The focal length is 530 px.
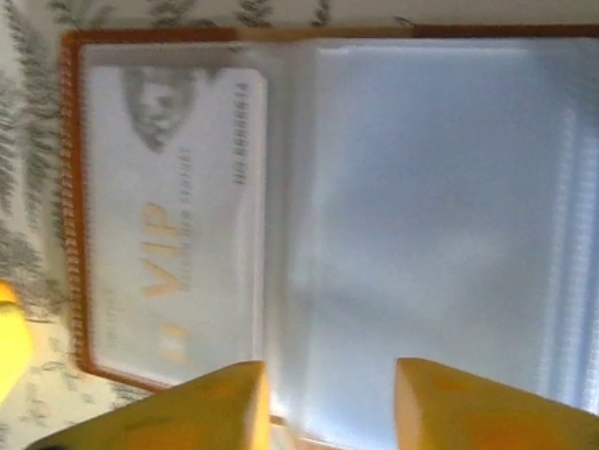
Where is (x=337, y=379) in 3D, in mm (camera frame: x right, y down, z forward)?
(9, 37, 129)

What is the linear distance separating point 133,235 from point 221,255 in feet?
0.10

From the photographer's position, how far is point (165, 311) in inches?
6.03

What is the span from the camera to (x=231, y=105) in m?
0.14

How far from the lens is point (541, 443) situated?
6.7 cm

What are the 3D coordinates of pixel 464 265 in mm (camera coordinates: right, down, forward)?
(35, 8, 113)

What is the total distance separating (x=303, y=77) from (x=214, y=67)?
0.086ft

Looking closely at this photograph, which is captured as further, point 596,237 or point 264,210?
point 264,210

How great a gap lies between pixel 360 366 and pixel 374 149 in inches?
1.98

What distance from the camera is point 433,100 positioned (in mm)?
111

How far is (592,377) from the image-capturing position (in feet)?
0.36

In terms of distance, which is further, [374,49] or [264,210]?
[264,210]

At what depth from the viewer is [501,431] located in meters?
0.07

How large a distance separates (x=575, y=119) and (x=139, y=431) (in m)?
0.09

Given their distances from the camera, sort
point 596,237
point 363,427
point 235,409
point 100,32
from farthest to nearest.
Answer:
1. point 100,32
2. point 363,427
3. point 596,237
4. point 235,409

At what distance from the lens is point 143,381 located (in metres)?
0.17

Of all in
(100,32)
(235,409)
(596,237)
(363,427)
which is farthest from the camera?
(100,32)

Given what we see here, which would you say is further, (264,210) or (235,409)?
(264,210)

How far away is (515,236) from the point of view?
10.8 centimetres

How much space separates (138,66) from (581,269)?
124mm

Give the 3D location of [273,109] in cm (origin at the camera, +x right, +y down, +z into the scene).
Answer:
(-0.7, -2.9, 13.4)

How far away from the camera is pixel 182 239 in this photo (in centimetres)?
14.8
